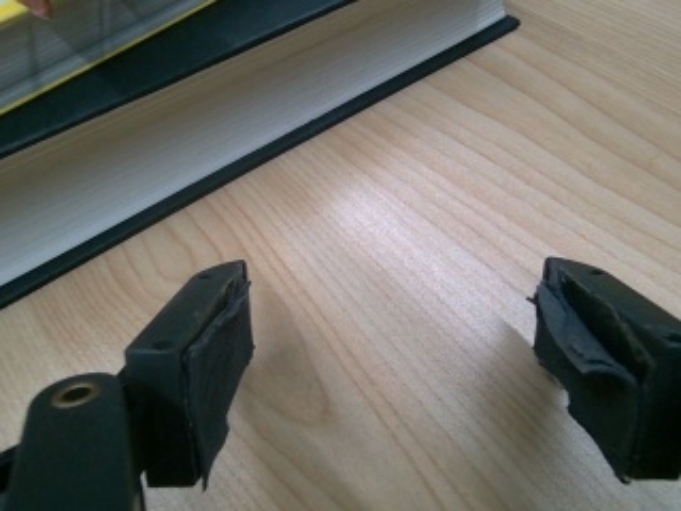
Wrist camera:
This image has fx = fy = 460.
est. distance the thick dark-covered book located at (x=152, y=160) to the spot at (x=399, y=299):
7.3 centimeters
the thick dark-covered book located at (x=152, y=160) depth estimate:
12.2 centimeters
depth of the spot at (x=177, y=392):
6.2 centimeters
